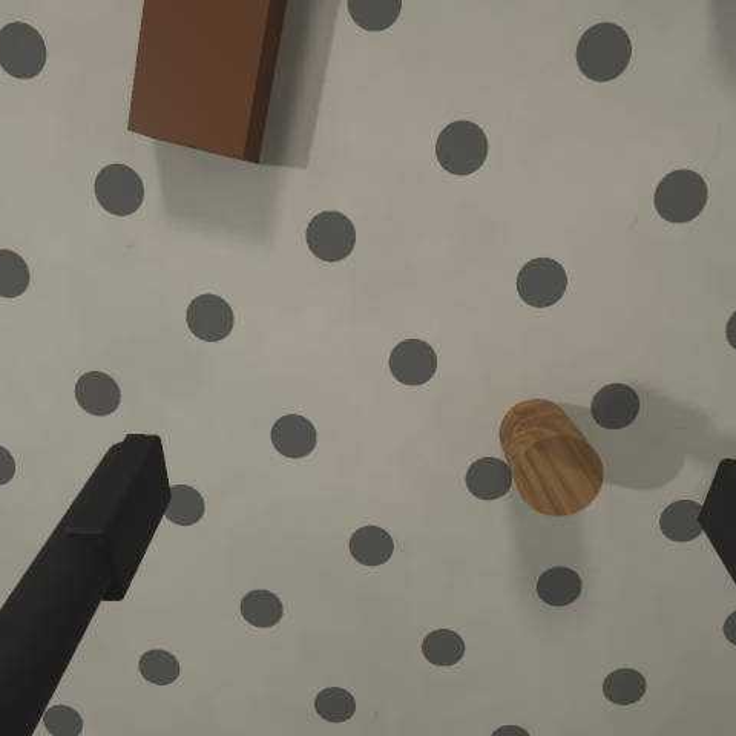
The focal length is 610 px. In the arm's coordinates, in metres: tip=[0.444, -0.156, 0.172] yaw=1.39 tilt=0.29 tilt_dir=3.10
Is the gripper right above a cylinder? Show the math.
Cylinder: pixel (549, 459)
Spot straight below the gripper: (428, 349)
Error right in the picture ≈ 0.036 m
Error up in the picture ≈ -0.024 m
Picture right, in the arm's axes = (cos(yaw), sin(yaw)) = (cos(1.39), sin(1.39)) = (0.180, 0.984)
Picture up, in the arm's axes = (-sin(yaw), cos(yaw)) = (-0.984, 0.180)
Move = error right · picture right + error up · picture up = 0.036 · (0.180, 0.984) + (-0.024) · (-0.984, 0.180) = (0.030, 0.031) m
Goal = tip + move = (0.444, -0.156) + (0.030, 0.031) = (0.474, -0.125) m
Distance to move = √(0.030² + 0.031²) = 0.043 m
Lined up (within 0.02 m)? 0.043 ≥ 0.02, so no
